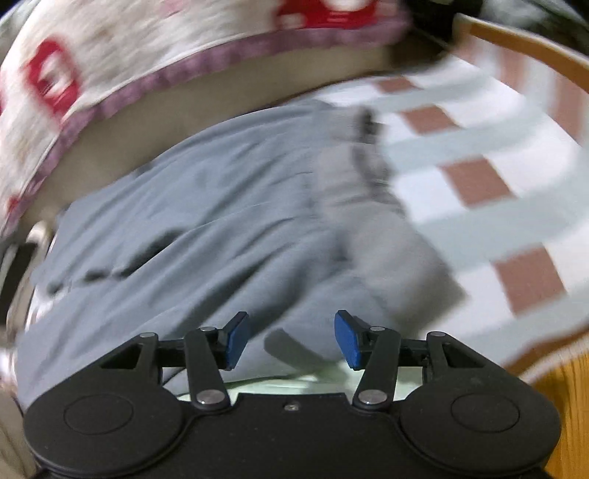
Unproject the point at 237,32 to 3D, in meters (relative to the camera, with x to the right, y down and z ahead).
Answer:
(-0.097, -0.361, 0.327)

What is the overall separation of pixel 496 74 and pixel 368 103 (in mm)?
236

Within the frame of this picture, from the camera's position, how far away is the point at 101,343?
0.291m

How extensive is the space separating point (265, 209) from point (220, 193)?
8.4cm

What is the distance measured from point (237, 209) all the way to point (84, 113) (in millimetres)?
451

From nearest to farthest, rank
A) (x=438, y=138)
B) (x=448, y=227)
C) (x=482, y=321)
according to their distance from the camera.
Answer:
(x=482, y=321) → (x=448, y=227) → (x=438, y=138)

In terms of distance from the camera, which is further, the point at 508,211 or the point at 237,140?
the point at 237,140

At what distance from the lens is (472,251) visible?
21.4 centimetres

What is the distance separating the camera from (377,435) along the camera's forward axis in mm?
43

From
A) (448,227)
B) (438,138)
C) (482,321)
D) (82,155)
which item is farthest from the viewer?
(82,155)

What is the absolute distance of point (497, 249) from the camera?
20.3cm

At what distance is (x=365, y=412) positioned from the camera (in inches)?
1.99

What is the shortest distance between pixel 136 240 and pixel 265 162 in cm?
21.7

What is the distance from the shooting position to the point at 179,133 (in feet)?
1.695

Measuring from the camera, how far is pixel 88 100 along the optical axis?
1.212 feet

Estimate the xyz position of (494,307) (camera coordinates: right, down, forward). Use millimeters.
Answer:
(168, 46, 182)

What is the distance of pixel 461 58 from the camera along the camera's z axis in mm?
348

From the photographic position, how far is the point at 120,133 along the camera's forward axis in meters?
0.479

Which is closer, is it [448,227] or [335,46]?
[448,227]

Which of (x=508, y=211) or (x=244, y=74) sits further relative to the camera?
(x=244, y=74)

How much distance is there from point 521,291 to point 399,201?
157 mm

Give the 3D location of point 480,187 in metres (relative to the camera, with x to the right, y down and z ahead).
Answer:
(0.201, -0.071, 0.240)

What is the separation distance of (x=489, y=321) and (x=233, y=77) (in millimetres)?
541
